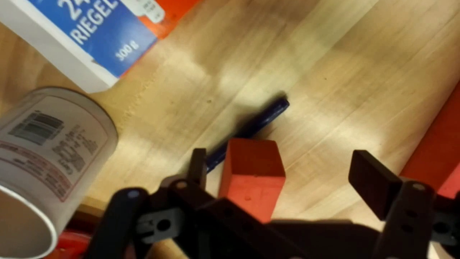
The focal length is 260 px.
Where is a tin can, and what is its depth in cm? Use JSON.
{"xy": [53, 154], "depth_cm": 15.2}
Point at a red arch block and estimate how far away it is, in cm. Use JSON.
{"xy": [444, 150], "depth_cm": 18.5}
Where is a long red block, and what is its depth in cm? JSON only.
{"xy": [254, 173], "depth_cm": 16.9}
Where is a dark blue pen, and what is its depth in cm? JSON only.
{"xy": [264, 117], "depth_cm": 19.2}
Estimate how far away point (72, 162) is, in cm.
16.2
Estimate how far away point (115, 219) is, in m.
0.09
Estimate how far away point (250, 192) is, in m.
0.18
